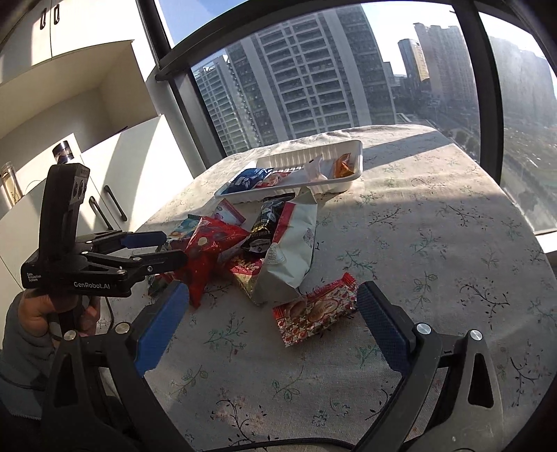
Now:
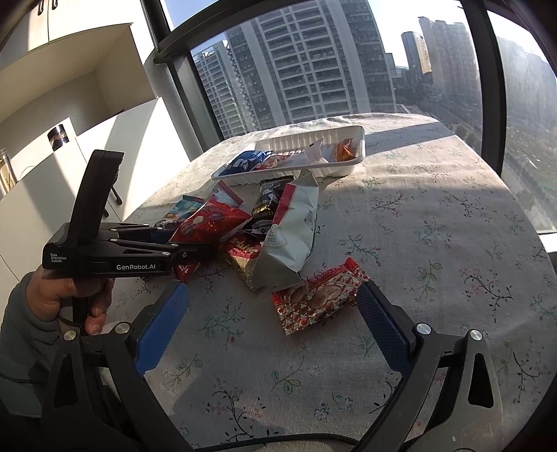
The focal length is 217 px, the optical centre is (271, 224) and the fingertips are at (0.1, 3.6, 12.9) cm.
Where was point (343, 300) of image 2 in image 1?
[340, 313]
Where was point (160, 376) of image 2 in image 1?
[167, 386]
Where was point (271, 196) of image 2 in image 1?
[269, 215]
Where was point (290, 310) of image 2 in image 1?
[289, 323]
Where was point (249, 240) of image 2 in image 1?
[250, 258]
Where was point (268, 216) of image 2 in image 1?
[265, 235]
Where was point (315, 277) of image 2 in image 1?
[314, 292]
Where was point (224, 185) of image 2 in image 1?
[227, 203]
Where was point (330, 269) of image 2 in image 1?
[328, 284]
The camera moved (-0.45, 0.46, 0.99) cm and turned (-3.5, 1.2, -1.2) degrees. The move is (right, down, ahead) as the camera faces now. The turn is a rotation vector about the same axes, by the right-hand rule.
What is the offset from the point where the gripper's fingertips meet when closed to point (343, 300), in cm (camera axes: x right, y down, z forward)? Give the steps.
In image 1: (340, 313)
Lens distortion: noticeable, but triangulation still works here
Without the rotation = (340, 313) rotated by (3.5, -1.2, 1.2) degrees = (332, 299)
Shift in x = 332 - 343 = -11 px
Pixels from centre = 332 - 271 = 61 px
Depth = (focal length * move right - pixels from centre * move ahead) / shift = (217 * (-0.45) - 61 * 0.99) / (-11) = (-97.65 - 60.39) / (-11) = -158.04 / (-11) = 14.4 cm
Right of the camera: about 5.2 cm
Down from the camera: about 5.5 cm
From the fingertips = (right, down, depth) - fingertips = (5.2, 5.5, 14.4) - (0.1, 3.6, 12.9) = (5.1, 1.9, 1.5) cm
If I closed now, would that point be between the fingertips? no
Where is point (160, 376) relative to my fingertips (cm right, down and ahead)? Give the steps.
In image 1: (167, 386)
Lens distortion: too large to triangulate
Depth: about 13.2 cm
Right of the camera: about -9.5 cm
Down from the camera: about 13.1 cm
From the fingertips = (right, down, depth) - fingertips = (-9.5, 13.1, 13.2) - (0.1, 3.6, 12.9) = (-9.6, 9.5, 0.3) cm
If I closed now, would that point be between the fingertips? no
